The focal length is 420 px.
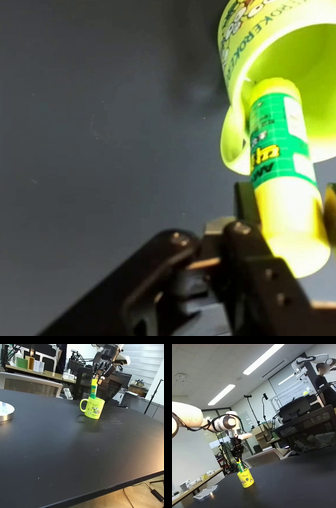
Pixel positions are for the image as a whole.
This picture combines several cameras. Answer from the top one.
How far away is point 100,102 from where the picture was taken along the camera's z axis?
0.329 metres

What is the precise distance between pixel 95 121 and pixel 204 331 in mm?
316

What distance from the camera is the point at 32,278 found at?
1.487ft

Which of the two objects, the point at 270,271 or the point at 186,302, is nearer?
the point at 270,271

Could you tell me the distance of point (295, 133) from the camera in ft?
0.607

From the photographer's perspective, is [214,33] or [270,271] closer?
[270,271]

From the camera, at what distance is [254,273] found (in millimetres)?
96

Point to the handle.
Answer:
[229,145]

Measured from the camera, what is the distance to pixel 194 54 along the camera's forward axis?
0.304 m

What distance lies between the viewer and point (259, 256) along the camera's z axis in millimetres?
105

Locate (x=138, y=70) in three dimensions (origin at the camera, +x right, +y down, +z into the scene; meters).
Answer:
(-0.021, -0.071, 0.312)

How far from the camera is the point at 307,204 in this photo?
0.155 metres

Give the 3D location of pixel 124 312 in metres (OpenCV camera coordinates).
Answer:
(-0.009, 0.031, 0.093)

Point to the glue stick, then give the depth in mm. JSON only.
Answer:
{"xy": [278, 133], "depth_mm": 184}

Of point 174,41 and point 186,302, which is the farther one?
point 174,41

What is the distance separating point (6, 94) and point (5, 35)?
0.150 ft

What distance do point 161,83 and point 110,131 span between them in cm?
5.9

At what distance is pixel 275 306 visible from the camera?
8.5 centimetres

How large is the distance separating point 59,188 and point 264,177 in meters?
0.251
